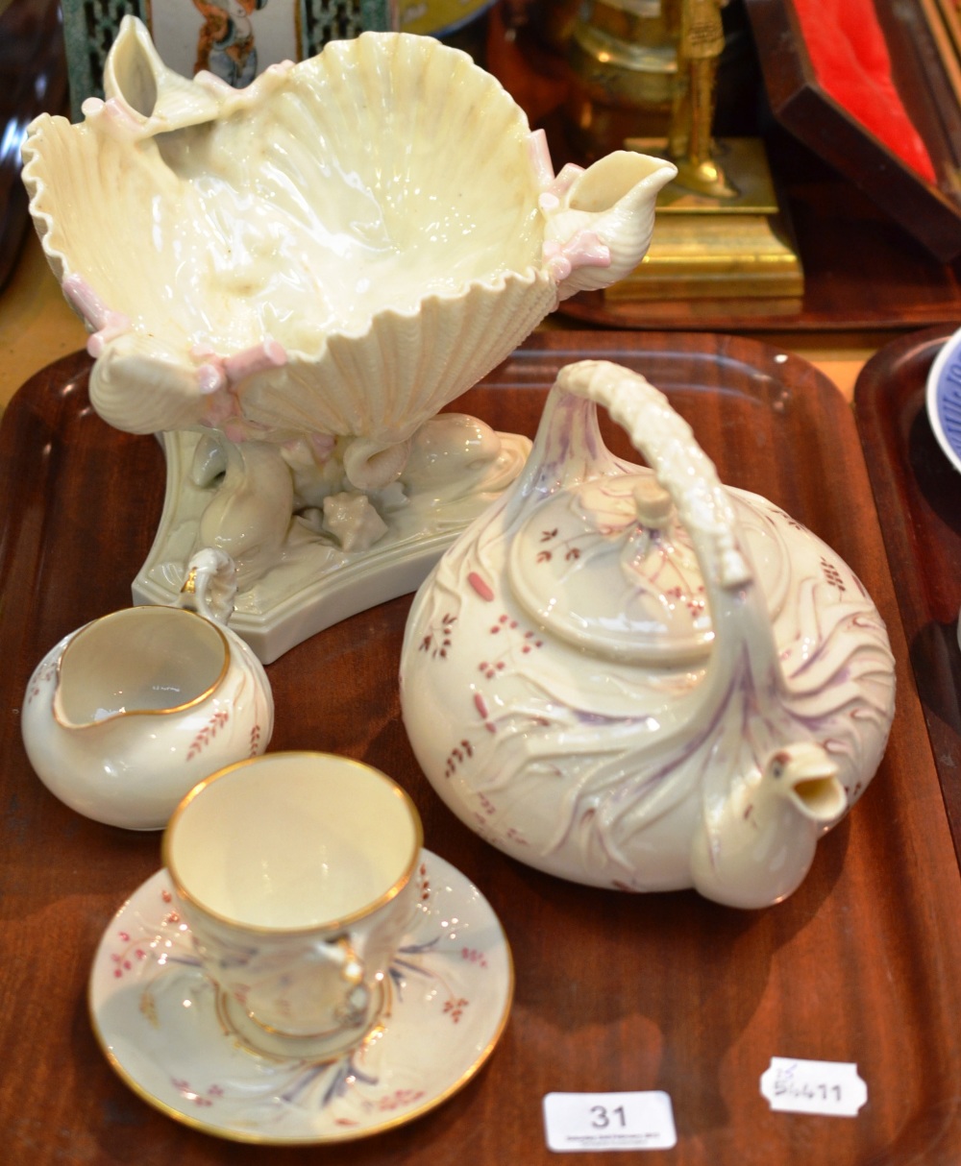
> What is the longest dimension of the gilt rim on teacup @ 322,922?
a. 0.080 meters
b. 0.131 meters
a. 0.080 meters
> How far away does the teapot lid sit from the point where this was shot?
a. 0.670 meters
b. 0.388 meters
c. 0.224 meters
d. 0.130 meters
a. 0.670 meters
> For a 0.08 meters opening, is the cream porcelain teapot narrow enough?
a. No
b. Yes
a. No
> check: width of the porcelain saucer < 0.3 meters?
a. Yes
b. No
a. Yes
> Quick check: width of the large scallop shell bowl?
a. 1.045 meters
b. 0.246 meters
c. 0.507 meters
b. 0.246 meters
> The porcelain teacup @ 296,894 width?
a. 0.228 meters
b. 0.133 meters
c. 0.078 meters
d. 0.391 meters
c. 0.078 meters
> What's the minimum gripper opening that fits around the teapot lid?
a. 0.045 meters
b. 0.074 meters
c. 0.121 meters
b. 0.074 meters
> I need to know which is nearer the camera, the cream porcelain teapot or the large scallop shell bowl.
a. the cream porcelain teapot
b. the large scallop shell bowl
a. the cream porcelain teapot
